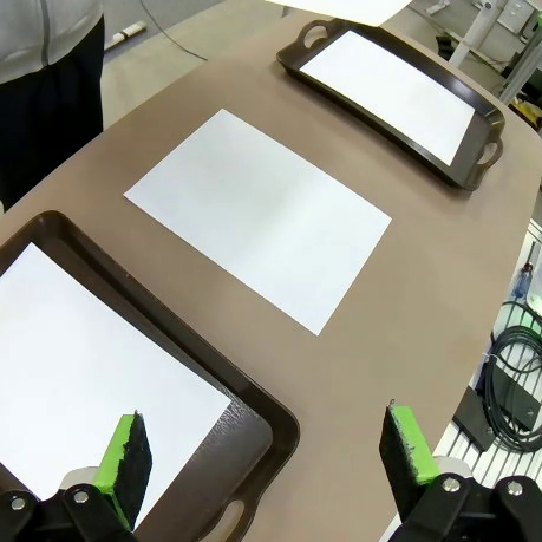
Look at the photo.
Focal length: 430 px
Prompt: Taking depth into account, what's the distance between the flat white sheet at (66, 377) and the smooth tan table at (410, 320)?
Response: 414 mm or so.

Prompt: Taking depth into account, what's the distance between the dark brown tray at (249, 432) and the bare sheet at (262, 217)?
Response: 264 mm or so.

Prompt: How long is the bare sheet at (262, 217) physically?
Response: I make the bare sheet at (262, 217) about 296 mm.

Prompt: What distance separates the smooth tan table from the camera?
Response: The depth is 518 mm.

